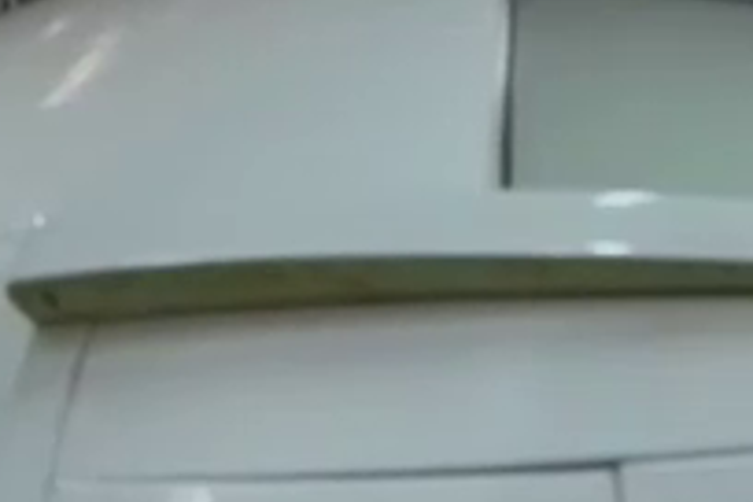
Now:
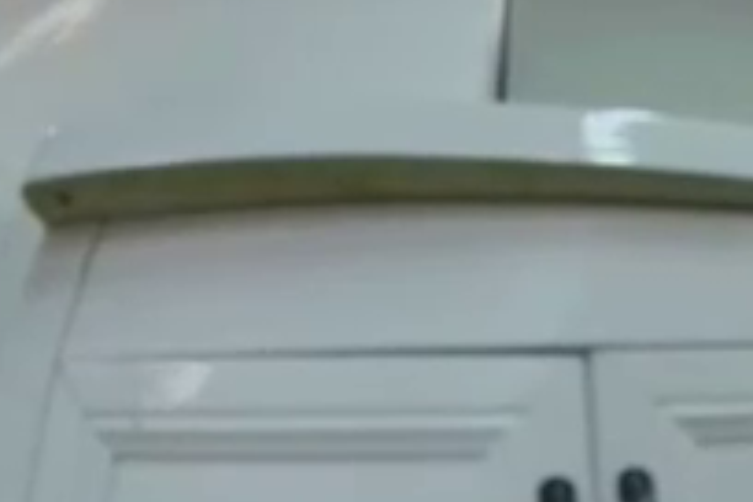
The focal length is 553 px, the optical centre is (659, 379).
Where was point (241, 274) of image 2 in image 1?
[241, 386]
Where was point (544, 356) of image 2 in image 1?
[569, 472]
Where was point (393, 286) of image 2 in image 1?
[401, 397]
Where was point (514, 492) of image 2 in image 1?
out of view
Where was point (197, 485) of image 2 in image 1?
out of view
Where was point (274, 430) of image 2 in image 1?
out of view
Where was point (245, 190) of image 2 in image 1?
[241, 293]
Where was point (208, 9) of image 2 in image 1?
[213, 71]
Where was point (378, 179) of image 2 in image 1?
[381, 281]
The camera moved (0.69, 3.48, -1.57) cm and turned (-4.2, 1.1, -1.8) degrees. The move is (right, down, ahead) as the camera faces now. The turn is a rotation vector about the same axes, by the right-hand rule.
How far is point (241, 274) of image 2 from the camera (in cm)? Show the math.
In image 1: (241, 386)
Lens distortion: too large to triangulate
Estimated depth ≈ 25.4 cm
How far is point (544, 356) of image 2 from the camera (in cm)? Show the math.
In image 1: (569, 472)
Lens distortion: small
Without the rotation = (569, 472) rotated by (4.2, -1.1, 1.8) degrees = (557, 428)
Parallax in y = 428 - 356 = 72 px
Pixels from centre = 428 - 379 = 49 px
Depth = (focal length * move down - pixels from centre * move ahead) / parallax = (553 * 3.48 - 49 * (-1.57)) / 72 = (1924.44 - (-76.93)) / 72 = 2001.37 / 72 = 27.8 cm
